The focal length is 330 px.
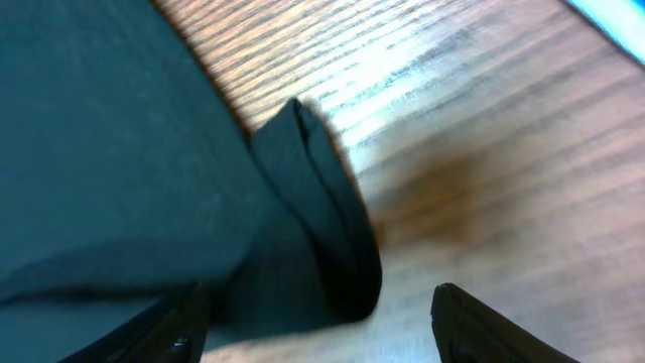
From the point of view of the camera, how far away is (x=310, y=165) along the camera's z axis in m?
0.124

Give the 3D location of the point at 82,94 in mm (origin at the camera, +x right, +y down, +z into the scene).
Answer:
(-106, -38, 144)

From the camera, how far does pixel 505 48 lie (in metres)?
0.105

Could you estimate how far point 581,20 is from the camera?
9.9 cm

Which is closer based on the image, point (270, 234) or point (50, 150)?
point (270, 234)

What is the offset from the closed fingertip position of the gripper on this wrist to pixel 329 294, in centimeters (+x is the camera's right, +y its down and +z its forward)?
(0.4, 1.0, 3.3)

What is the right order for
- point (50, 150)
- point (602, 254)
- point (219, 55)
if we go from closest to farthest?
1. point (602, 254)
2. point (219, 55)
3. point (50, 150)

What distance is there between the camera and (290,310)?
0.435ft

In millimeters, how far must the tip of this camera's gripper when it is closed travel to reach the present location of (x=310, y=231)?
35

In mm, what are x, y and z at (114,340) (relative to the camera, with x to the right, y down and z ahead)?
(-38, 30, 60)

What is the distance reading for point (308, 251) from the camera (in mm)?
127

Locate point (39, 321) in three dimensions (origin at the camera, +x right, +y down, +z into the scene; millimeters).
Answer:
(-137, 69, 159)

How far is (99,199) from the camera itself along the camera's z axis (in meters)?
0.148

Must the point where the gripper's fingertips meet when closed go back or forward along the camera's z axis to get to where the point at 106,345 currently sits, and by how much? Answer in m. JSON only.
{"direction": "back", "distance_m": 0.036}

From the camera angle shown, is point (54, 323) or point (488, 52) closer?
point (488, 52)

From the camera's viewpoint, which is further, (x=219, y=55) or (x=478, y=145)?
(x=219, y=55)

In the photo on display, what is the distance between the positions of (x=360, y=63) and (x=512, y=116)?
54mm

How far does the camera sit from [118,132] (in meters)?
0.143

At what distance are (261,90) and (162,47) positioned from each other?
4.7cm

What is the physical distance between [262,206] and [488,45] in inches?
3.86

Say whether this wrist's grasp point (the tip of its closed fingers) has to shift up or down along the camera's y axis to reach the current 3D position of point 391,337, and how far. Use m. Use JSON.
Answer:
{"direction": "down", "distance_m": 0.025}

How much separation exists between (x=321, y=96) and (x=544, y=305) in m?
0.106

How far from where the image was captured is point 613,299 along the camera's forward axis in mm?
105

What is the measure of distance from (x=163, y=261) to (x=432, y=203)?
4.55 inches

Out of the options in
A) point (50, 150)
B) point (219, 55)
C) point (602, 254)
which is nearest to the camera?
point (602, 254)

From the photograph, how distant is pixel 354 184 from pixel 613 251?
0.282ft

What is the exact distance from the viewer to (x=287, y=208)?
128mm
